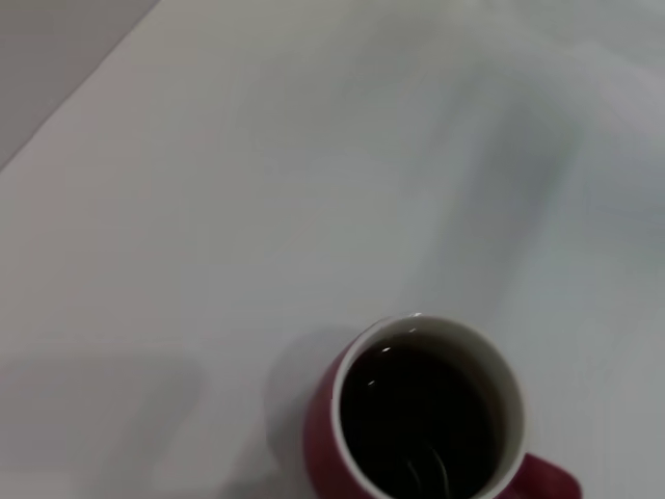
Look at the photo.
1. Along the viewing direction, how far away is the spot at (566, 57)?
I'd say 45.8 cm.
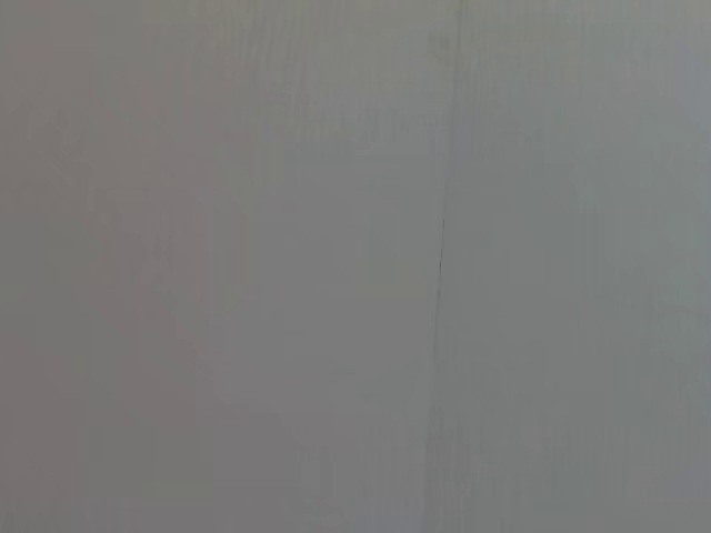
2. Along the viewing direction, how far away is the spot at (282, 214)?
I'd say 35.1 cm.
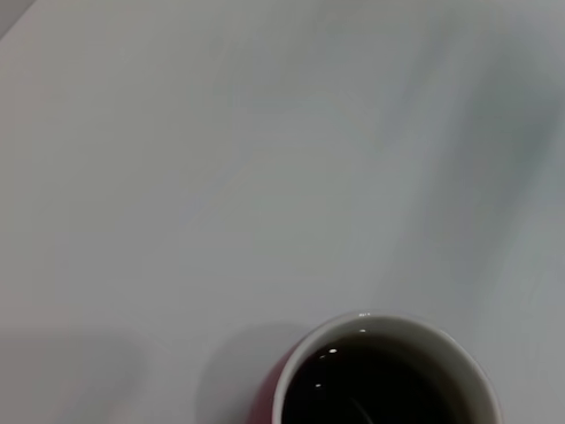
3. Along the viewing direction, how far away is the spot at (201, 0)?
I'd say 43.2 cm.
